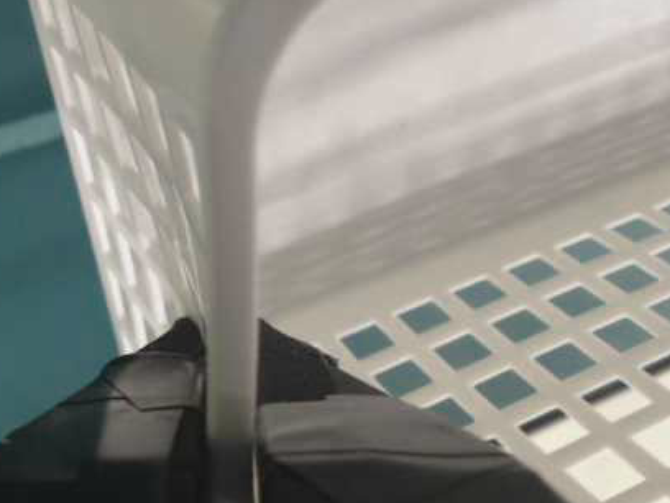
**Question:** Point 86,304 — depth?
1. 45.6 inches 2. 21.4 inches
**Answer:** 2

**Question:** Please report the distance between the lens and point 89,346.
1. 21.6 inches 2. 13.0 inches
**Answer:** 1

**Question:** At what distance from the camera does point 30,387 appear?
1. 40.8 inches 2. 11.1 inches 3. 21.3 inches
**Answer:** 3

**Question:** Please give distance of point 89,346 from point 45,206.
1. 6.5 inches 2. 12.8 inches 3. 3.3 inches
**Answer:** 3

